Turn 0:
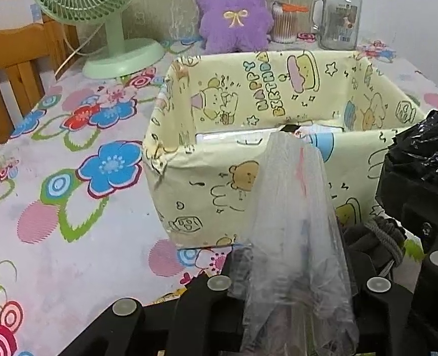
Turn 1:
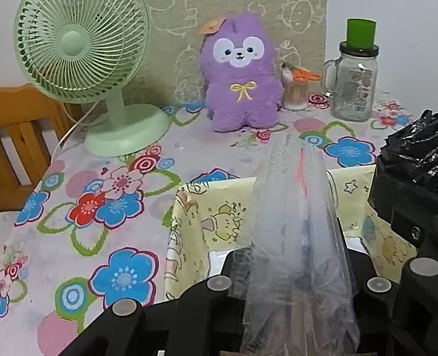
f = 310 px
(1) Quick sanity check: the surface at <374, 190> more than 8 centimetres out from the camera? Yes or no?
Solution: yes
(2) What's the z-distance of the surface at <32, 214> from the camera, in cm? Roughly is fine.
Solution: 42 centimetres
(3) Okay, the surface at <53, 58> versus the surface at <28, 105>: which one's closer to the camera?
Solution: the surface at <53, 58>
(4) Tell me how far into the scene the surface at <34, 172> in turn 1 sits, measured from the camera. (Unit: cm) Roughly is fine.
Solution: 74 centimetres
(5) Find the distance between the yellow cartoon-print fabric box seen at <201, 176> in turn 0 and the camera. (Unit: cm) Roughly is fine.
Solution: 18 centimetres
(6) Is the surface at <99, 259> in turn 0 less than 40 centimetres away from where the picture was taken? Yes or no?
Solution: yes
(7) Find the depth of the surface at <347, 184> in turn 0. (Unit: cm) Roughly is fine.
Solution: 19 centimetres
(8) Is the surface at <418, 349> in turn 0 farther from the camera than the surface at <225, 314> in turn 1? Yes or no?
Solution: no
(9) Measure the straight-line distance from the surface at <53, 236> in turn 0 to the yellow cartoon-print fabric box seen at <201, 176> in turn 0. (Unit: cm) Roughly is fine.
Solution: 18 centimetres
